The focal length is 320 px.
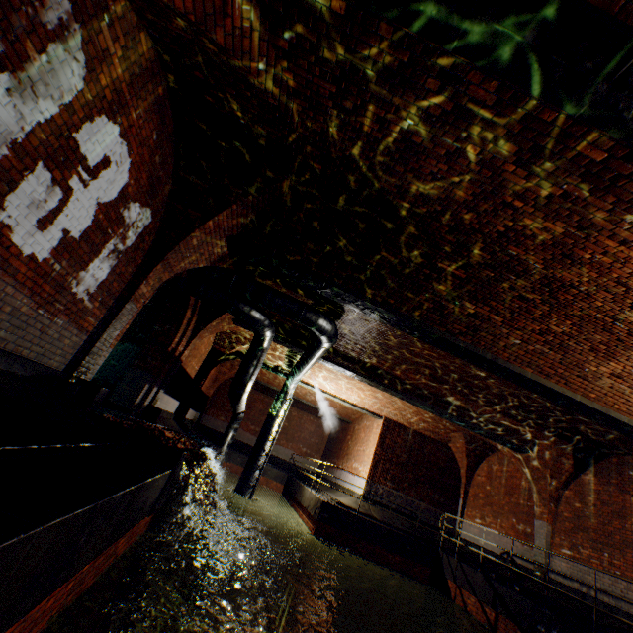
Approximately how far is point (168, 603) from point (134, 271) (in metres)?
11.8

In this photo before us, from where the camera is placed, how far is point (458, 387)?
10.2 metres

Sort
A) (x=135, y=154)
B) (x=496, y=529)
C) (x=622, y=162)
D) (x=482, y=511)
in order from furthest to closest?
(x=482, y=511), (x=496, y=529), (x=135, y=154), (x=622, y=162)

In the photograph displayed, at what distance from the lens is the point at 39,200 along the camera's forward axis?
3506mm

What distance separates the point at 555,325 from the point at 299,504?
14.1 meters

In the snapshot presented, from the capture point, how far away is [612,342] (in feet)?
18.9

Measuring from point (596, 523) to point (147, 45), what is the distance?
51.8 ft

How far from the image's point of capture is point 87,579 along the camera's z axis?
347 centimetres

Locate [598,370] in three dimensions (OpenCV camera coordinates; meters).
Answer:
(5.74, 1.10, 6.44)

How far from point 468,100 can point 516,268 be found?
116 inches

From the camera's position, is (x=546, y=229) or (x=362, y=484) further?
(x=362, y=484)

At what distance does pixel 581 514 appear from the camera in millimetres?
10375

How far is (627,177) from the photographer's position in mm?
3242

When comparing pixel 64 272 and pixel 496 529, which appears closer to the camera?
pixel 64 272

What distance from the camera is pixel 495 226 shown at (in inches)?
181

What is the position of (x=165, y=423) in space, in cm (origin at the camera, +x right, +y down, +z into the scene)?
(-537, 382, 1126)

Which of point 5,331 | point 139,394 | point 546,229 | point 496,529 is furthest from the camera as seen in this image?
point 496,529

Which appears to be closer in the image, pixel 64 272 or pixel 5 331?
pixel 5 331

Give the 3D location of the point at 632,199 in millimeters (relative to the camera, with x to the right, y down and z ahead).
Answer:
(3432, -1273, 3438)

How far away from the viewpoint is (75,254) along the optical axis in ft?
14.3

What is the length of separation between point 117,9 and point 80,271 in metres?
3.18

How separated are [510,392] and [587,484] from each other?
5202mm

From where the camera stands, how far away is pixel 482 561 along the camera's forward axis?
1231 centimetres
